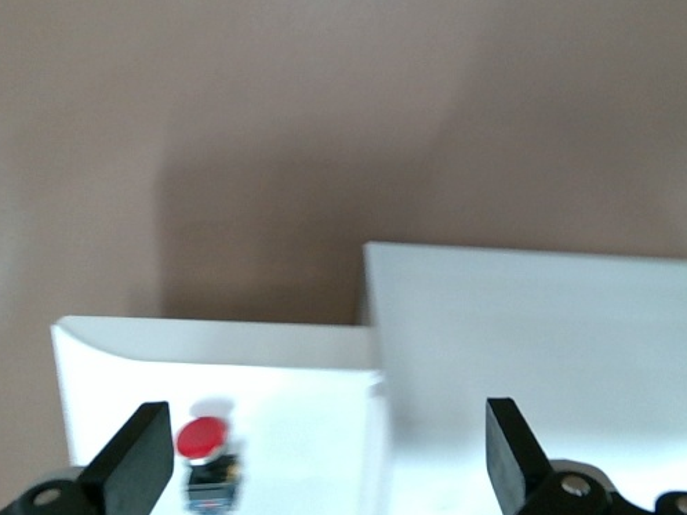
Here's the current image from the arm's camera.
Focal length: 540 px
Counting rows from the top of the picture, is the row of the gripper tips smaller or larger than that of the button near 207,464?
Smaller.
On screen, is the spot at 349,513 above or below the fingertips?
Below.
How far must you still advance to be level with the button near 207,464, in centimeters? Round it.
22 cm.
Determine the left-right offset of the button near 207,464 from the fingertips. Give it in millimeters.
Left by 105 mm.
